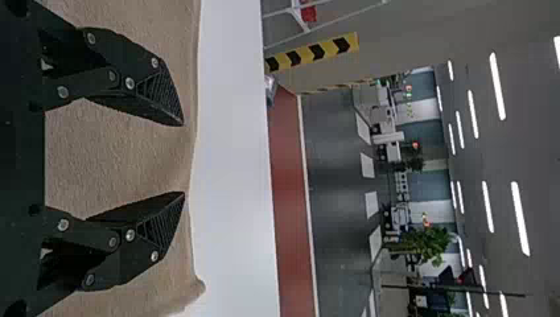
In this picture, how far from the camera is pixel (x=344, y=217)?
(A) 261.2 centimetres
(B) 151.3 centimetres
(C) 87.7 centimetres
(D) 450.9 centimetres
D
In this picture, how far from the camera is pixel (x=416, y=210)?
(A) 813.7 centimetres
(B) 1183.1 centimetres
B
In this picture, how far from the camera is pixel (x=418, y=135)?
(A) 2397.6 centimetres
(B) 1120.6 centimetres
B
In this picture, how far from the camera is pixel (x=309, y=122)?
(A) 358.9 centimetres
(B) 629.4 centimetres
A
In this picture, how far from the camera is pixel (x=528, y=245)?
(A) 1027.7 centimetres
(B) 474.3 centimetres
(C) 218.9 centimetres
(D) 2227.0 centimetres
B
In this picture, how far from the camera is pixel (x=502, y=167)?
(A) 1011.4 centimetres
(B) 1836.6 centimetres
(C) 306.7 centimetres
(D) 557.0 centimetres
D
